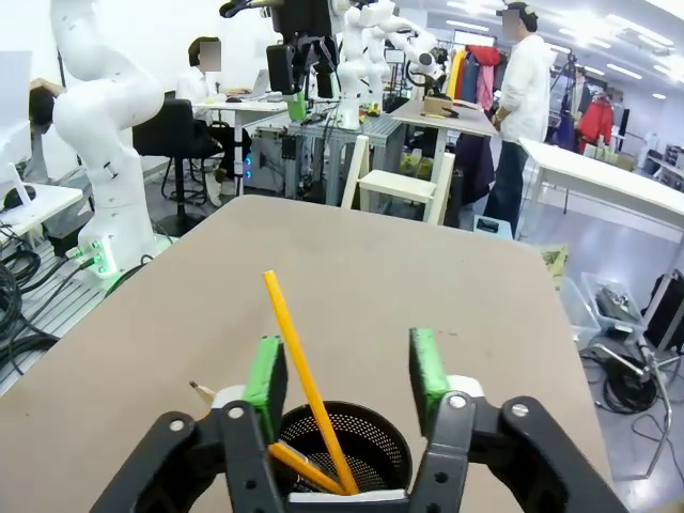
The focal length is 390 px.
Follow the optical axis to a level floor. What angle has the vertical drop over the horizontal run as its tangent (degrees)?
29
